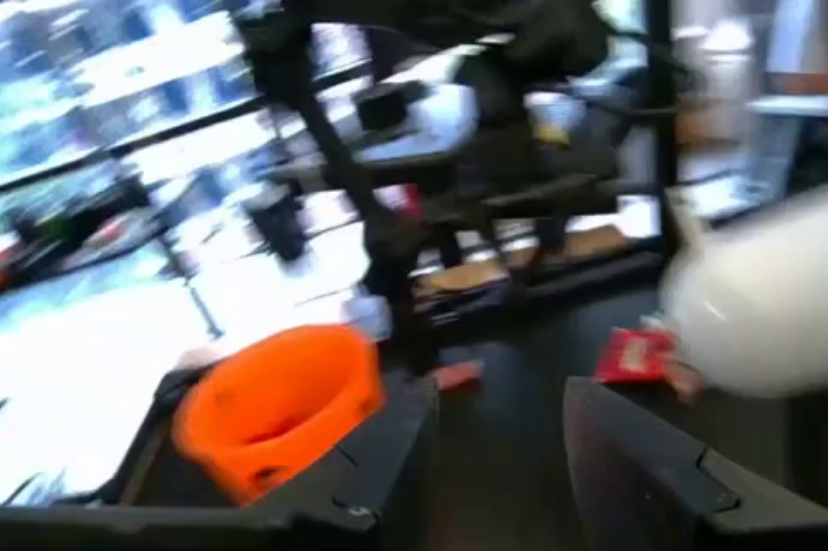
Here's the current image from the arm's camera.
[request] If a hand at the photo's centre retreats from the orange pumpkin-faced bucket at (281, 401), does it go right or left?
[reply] Right
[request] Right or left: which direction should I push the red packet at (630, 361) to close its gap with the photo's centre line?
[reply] Left
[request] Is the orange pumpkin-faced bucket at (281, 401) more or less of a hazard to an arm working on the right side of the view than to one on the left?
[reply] Less
